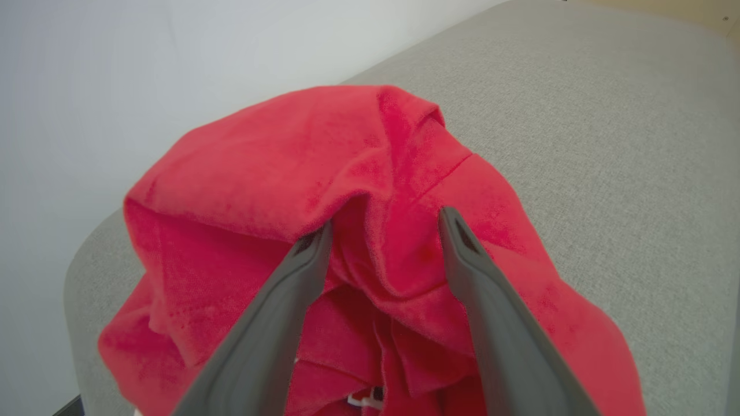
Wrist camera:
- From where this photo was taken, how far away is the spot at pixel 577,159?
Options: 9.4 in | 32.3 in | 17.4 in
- 9.4 in
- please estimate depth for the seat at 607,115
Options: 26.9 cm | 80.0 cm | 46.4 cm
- 26.9 cm
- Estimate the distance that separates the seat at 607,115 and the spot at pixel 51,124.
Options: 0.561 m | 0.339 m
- 0.561 m
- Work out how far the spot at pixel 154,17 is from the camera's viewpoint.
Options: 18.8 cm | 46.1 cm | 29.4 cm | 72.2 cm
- 29.4 cm
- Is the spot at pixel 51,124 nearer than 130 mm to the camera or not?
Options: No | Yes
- No
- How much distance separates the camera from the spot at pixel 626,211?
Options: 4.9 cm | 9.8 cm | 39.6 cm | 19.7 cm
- 19.7 cm
